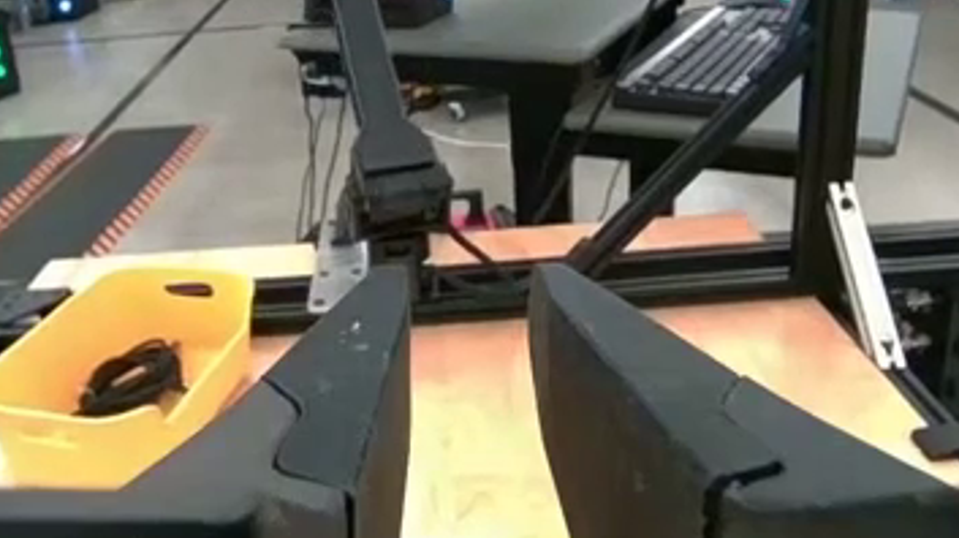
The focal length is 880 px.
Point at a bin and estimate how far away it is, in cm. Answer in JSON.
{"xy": [74, 441], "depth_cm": 56.5}
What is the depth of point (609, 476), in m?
0.076
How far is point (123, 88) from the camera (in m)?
4.558
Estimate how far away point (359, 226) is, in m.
0.785
